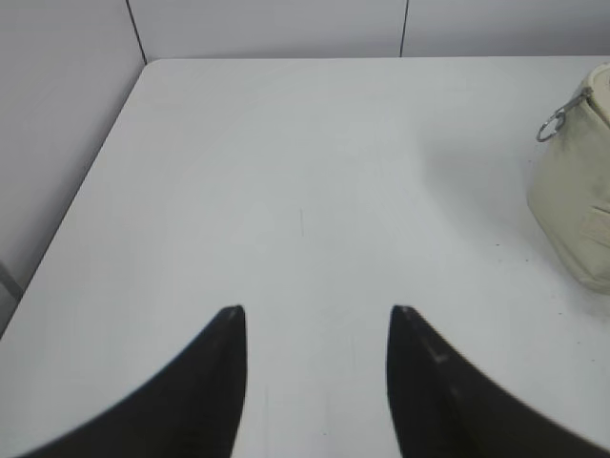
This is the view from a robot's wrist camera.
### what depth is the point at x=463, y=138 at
I'd say 55.4cm.

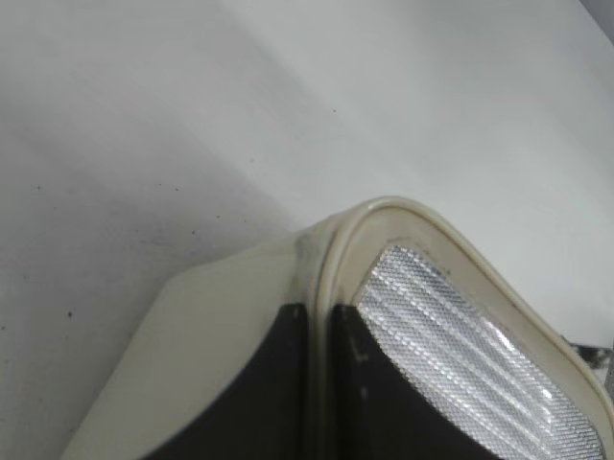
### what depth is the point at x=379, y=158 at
I'd say 32.4cm.

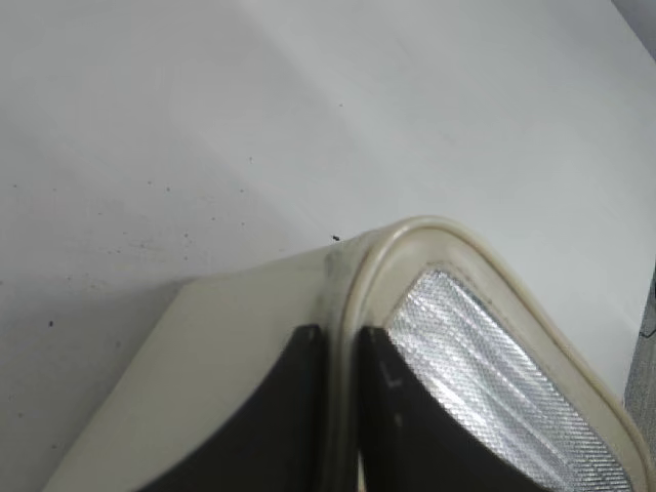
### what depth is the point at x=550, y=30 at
I'd say 46.1cm.

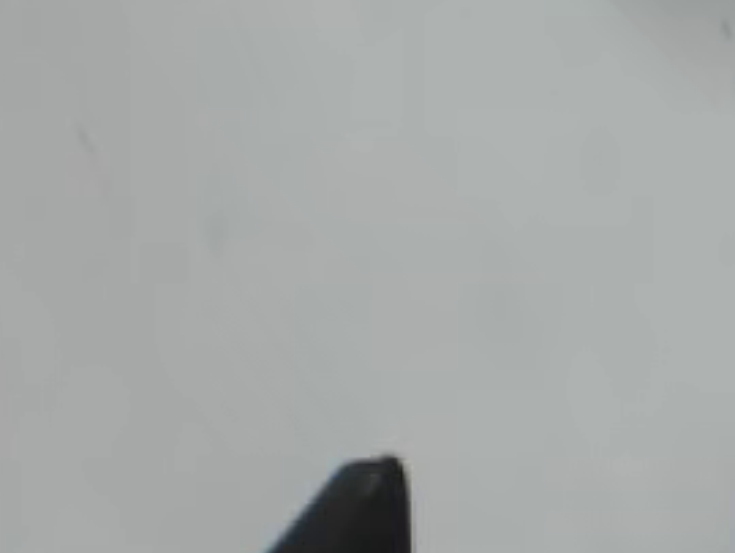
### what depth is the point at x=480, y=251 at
I'd say 38.5cm.

